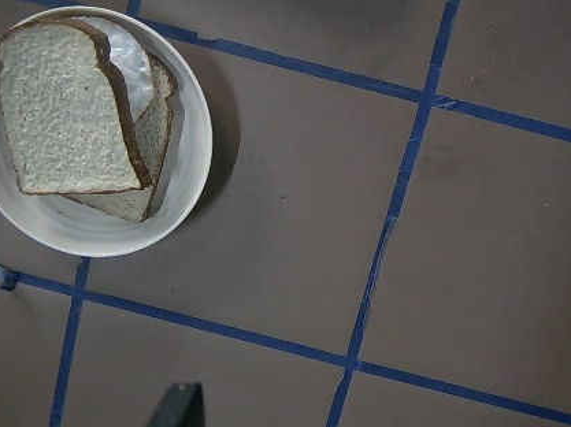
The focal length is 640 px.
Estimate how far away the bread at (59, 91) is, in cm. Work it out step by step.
Physical size ≈ 13.3 cm
Edge pixels: (40, 21), (87, 191)
Size in the image = √((87 - 40)² + (191 - 21)²) = 176 px
Distance = focal length · physical size / size in the image = 640 · 13.3 / 176 = 48.4 cm
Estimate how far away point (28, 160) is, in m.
0.51
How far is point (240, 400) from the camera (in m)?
0.57
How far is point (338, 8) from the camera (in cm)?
50.0
